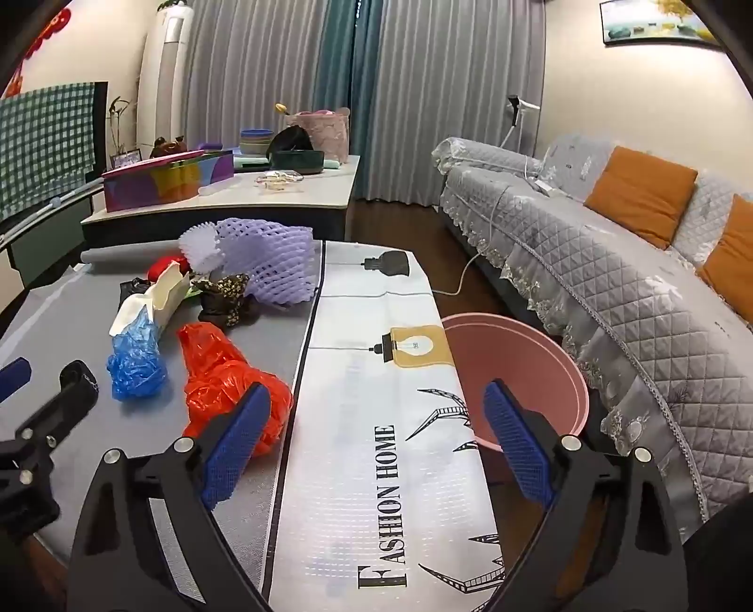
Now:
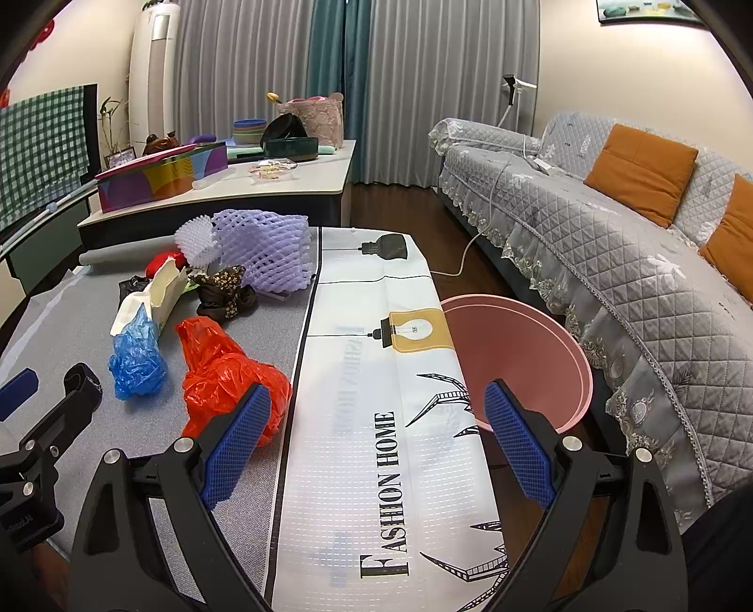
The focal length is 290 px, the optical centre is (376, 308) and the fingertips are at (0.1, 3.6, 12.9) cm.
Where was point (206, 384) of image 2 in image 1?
[209, 390]
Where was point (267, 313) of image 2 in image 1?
[269, 323]
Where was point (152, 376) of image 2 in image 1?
[151, 379]
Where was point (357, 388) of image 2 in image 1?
[358, 400]
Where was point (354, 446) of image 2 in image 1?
[353, 457]
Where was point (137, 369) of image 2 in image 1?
[136, 371]
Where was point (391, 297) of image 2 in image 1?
[392, 313]
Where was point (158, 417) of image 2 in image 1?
[157, 419]
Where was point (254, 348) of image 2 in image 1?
[256, 356]
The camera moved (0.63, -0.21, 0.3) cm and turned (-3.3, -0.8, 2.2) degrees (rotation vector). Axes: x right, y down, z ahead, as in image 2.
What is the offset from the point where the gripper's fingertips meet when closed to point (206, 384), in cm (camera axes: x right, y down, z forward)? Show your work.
In image 1: (209, 390)
Lens distortion: too large to triangulate
Estimated depth ≈ 14.7 cm
Right of the camera ≈ -10.1 cm
Down from the camera ≈ 4.5 cm
From the fingertips = (right, down, depth) - fingertips = (-10.1, 4.5, 14.7) - (0.1, 3.6, 12.9) = (-10.2, 0.9, 1.8) cm
Between the fingers? no
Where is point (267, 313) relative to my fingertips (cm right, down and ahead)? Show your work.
In image 1: (269, 323)
Lens distortion: small
With the camera's turn undone = (269, 323) rotated by (3.3, 0.8, -2.2) degrees = (274, 310)
Disparity in x = 274 - 267 = 7 px, too small to triangulate
Estimated depth ≈ 31.0 cm
Right of the camera ≈ -12.3 cm
Down from the camera ≈ 0.5 cm
From the fingertips = (right, down, depth) - fingertips = (-12.3, 0.5, 31.0) - (0.1, 3.6, 12.9) = (-12.4, -3.1, 18.1) cm
Between the fingers? no
